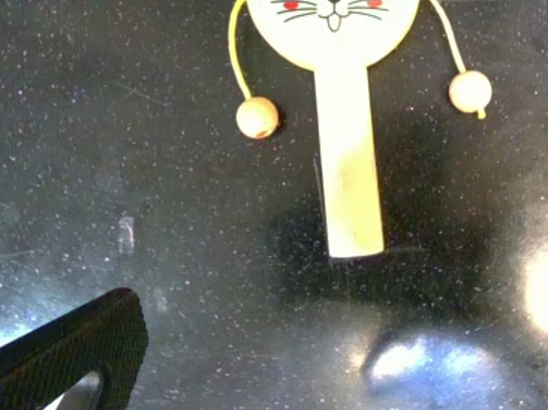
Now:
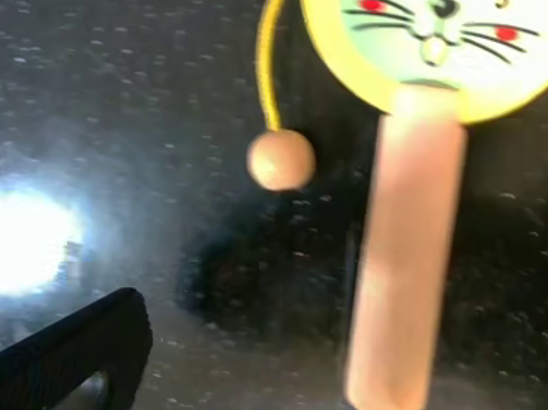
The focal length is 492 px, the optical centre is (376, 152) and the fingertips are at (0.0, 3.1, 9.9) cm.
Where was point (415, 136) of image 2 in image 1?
[332, 73]
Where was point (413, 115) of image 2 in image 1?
[330, 65]
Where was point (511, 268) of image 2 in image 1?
[425, 156]
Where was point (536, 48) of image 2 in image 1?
[394, 7]
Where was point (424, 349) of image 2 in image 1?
[373, 211]
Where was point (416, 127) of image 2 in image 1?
[333, 72]
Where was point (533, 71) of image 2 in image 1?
[397, 22]
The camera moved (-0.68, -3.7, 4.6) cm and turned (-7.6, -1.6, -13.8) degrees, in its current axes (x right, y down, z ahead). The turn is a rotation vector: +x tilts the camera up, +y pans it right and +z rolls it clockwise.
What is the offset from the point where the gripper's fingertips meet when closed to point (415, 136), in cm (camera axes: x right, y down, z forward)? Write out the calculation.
In image 1: (332, 73)
Lens distortion: small
Corrected for the turn = (332, 73) rotated by (7.6, 1.6, 13.8) degrees = (373, -2)
Parallax in y = -2 - 136 = -138 px
Pixels from centre = -2 - 152 = -154 px
Depth = (focal length * move down - pixels from centre * move ahead) / parallax = (492 * (-3.7) - (-154) * 4.6) / (-138) = (-1820.4 - (-708.4)) / (-138) = -1112 / (-138) = 8.1 cm
Right of the camera = (x - centre x) * depth / focal length = (415 - 376) * 8.1 / 492 = 0.6 cm
Down from the camera = (y - centre y) * depth / focal length = (136 - 152) * 8.1 / 492 = -0.3 cm
From the fingertips = (right, down, depth) - fingertips = (0.6, -0.3, 8.1) - (0.0, 3.1, 9.9) = (0.6, -3.4, -1.8) cm
Would closing now pinch that exact spot? no
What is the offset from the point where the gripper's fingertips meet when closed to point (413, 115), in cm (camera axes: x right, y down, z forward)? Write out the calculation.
In image 1: (330, 65)
Lens distortion: small
Corrected for the turn = (330, 65) rotated by (7.6, 1.6, 13.8) degrees = (373, -11)
Parallax in y = -11 - 115 = -126 px
Pixels from centre = -11 - 152 = -163 px
Depth = (focal length * move down - pixels from centre * move ahead) / parallax = (492 * (-3.7) - (-163) * 4.6) / (-126) = (-1820.4 - (-749.8)) / (-126) = -1070.6 / (-126) = 8.5 cm
Right of the camera = (x - centre x) * depth / focal length = (413 - 376) * 8.5 / 492 = 0.6 cm
Down from the camera = (y - centre y) * depth / focal length = (115 - 152) * 8.5 / 492 = -0.6 cm
From the fingertips = (right, down, depth) - fingertips = (0.6, -0.6, 8.5) - (0.0, 3.1, 9.9) = (0.6, -3.7, -1.4) cm
Would closing now pinch that exact spot? no
